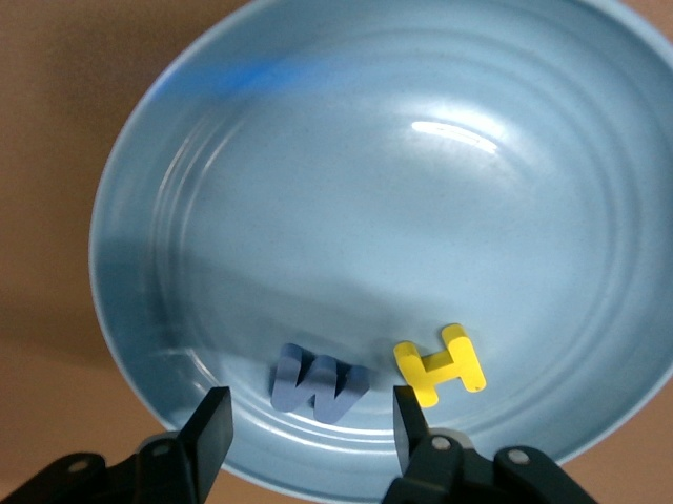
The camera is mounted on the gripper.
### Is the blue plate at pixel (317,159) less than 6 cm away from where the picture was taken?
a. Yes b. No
b

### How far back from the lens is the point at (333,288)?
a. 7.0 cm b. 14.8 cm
b

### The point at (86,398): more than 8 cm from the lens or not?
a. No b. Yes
b

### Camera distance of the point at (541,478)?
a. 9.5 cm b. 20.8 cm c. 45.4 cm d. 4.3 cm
a

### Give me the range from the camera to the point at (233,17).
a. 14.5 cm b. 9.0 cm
b

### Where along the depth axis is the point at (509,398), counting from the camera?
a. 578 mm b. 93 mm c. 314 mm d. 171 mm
d

